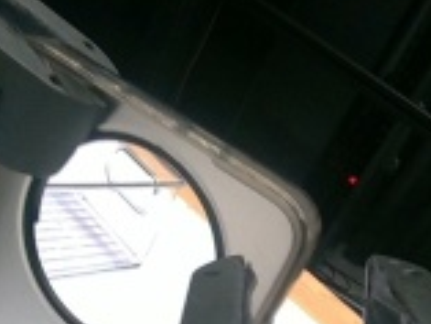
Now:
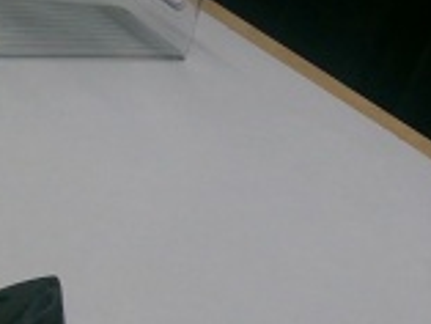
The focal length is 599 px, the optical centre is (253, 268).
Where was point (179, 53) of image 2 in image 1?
[137, 261]
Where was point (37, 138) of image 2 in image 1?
out of view
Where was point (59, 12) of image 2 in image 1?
hidden
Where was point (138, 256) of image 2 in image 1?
out of view
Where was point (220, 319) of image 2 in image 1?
out of view
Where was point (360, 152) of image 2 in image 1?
out of view
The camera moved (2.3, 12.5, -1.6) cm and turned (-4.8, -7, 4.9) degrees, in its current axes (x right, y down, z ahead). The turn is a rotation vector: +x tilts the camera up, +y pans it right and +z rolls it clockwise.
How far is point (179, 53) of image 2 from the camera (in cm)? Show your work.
Match in image 1: (137, 261)
Lens distortion: small
Without the rotation = (137, 261) rotated by (4.8, 7, -4.9) degrees = (209, 218)
Shift in y = 218 - 53 = 165 px
Pixels from centre = 218 - 268 = -50 px
Depth = (focal length * move down - pixels from centre * move ahead) / shift = (599 * 12.5 - (-50) * (-1.6)) / 165 = (7487.5 - 80) / 165 = 7407.5 / 165 = 44.9 cm
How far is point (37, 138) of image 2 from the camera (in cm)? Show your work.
Match in image 1: out of view, so can't triangulate
Estimated depth ≈ 30.0 cm
